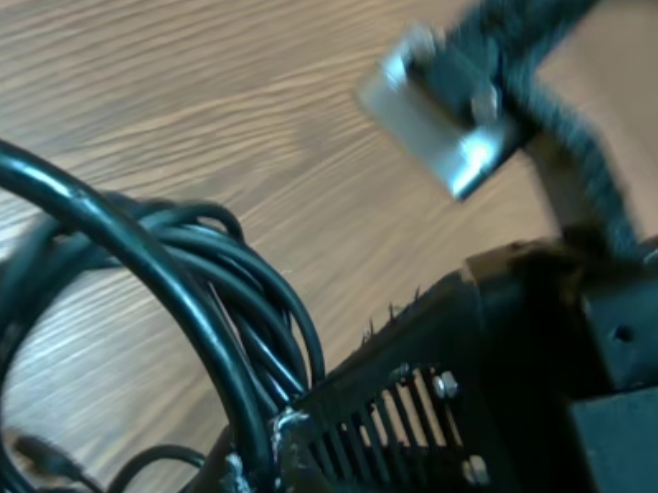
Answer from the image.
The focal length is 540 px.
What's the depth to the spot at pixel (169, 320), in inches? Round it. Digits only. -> 13
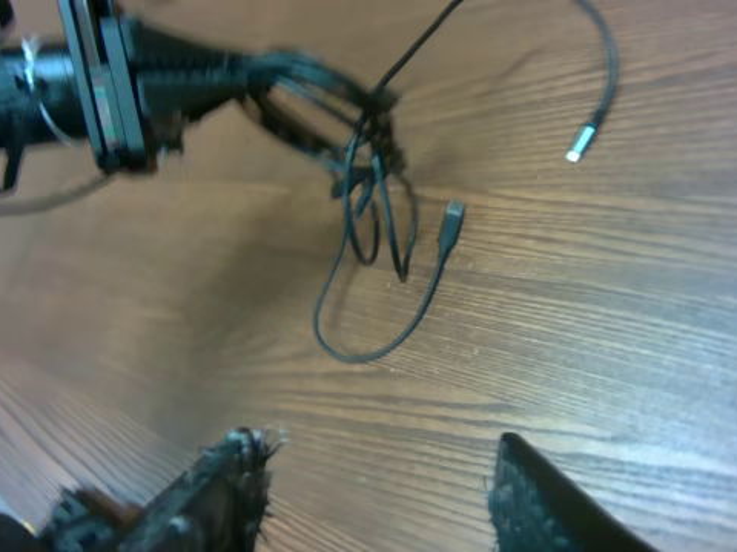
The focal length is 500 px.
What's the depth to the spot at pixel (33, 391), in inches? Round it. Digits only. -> 26
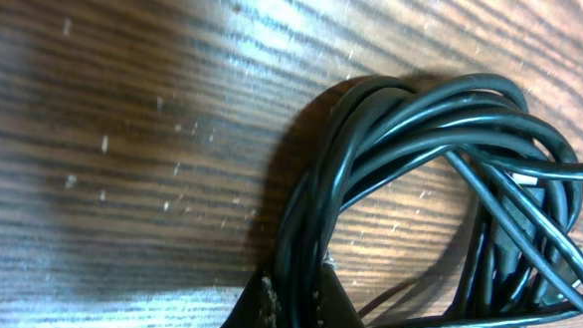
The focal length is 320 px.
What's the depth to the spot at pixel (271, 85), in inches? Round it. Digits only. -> 3
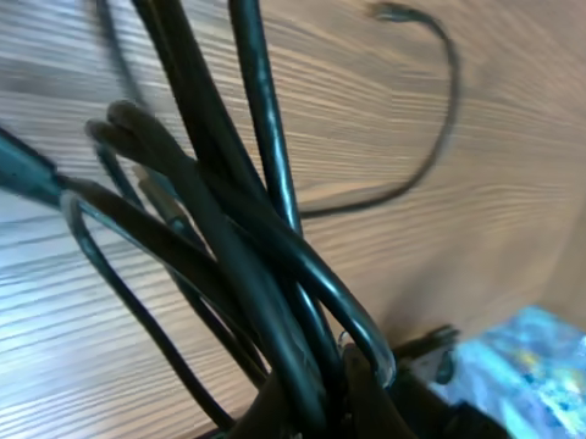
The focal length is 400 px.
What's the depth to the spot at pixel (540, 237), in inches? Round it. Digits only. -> 24
